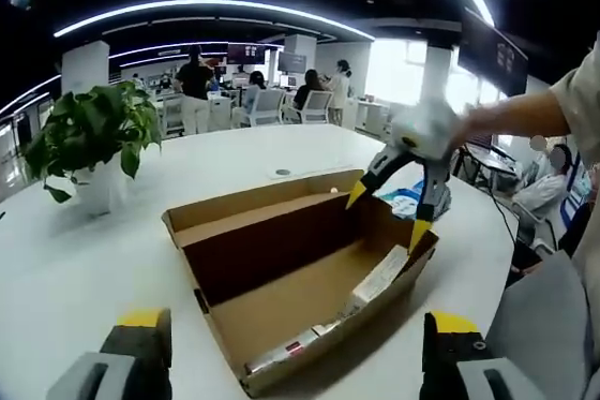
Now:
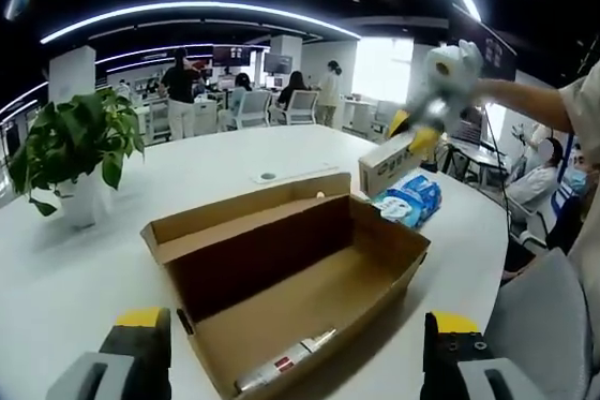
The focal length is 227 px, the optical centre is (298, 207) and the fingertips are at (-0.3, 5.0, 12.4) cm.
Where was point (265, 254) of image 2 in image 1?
[280, 243]
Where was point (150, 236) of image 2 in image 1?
[168, 223]
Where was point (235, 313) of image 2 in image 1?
[249, 299]
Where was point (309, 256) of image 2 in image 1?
[323, 248]
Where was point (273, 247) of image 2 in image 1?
[289, 236]
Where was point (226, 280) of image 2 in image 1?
[242, 266]
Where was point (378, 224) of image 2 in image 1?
[389, 220]
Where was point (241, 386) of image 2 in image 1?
[252, 368]
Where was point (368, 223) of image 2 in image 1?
[379, 219]
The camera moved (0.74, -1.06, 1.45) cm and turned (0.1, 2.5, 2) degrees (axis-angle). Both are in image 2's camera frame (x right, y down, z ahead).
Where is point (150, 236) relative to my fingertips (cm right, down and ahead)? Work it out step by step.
Match in image 1: (168, 223)
Lens distortion: too large to triangulate
Estimated depth ≈ 25.4 cm
Right of the camera ≈ -19.8 cm
Down from the camera ≈ 3.9 cm
From the fingertips = (right, down, depth) - fingertips = (-19.8, 3.9, 25.4) - (-0.3, 5.0, 12.4) = (-19.5, -1.1, 13.0) cm
If I closed now, would that point be between the fingertips? no
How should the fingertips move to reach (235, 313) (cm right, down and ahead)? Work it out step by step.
Match in image 1: (249, 299)
Lens distortion: too large to triangulate
Estimated depth ≈ 25.0 cm
Right of the camera ≈ -7.8 cm
Down from the camera ≈ 13.1 cm
From the fingertips = (right, down, depth) - fingertips = (-7.8, 13.1, 25.0) - (-0.3, 5.0, 12.4) = (-7.5, 8.1, 12.6) cm
If I closed now, would that point be between the fingertips? no
